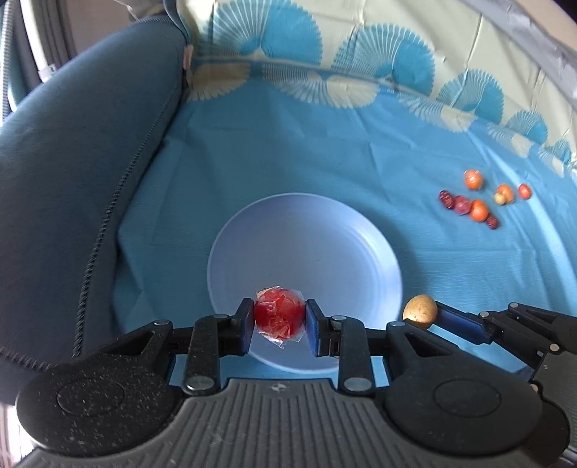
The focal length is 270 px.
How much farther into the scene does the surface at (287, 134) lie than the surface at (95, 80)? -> Depth difference is 178 mm.
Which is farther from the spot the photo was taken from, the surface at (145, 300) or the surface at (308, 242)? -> The surface at (308, 242).
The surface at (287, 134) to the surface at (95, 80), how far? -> Close to 300 mm.
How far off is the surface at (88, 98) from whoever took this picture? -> I'd say 214 mm.
